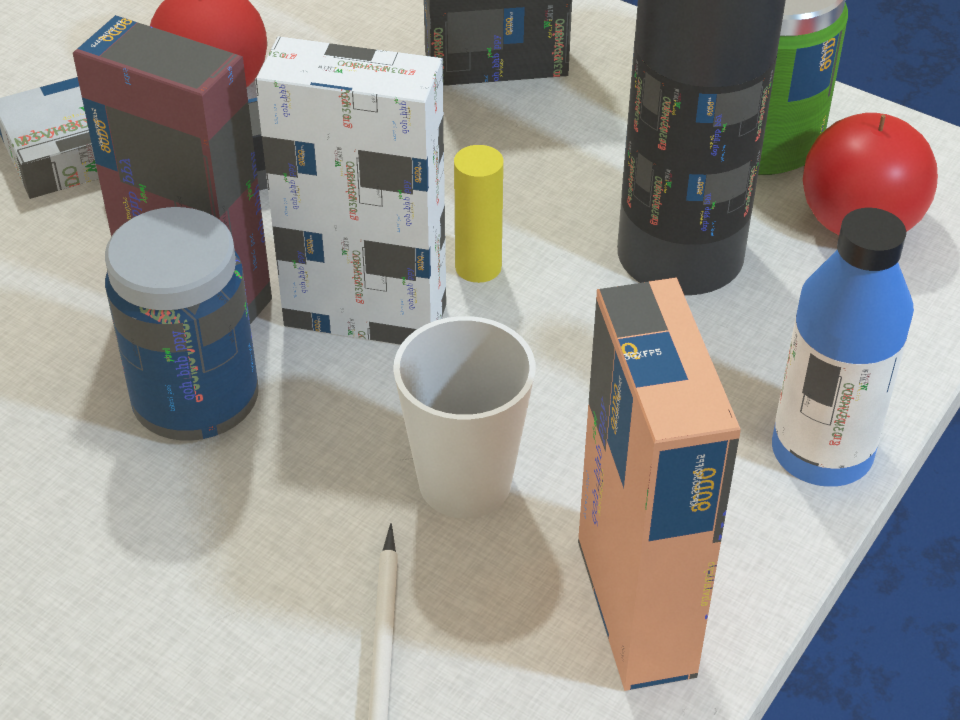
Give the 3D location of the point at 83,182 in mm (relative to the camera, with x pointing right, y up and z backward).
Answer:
(-246, 110, -1039)

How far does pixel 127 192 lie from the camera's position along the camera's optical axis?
90.4cm

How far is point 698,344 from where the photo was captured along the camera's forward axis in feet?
2.281

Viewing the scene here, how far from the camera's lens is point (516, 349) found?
828 mm

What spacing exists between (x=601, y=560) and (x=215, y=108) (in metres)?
0.295

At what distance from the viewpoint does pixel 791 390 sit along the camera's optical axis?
0.847 meters

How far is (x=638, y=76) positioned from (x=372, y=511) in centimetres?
27.0

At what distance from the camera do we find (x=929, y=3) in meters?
2.732

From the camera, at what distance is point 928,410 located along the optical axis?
35.90 inches

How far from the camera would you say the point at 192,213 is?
2.791ft

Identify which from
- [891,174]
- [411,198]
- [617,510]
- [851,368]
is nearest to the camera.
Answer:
[617,510]

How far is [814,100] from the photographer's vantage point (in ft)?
3.307

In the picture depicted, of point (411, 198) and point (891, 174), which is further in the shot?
point (891, 174)

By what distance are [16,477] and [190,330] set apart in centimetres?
13.4

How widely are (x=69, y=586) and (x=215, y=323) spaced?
149mm

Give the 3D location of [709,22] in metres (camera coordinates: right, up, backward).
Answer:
(0.115, 0.169, -0.838)

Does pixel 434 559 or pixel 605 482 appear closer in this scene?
pixel 605 482
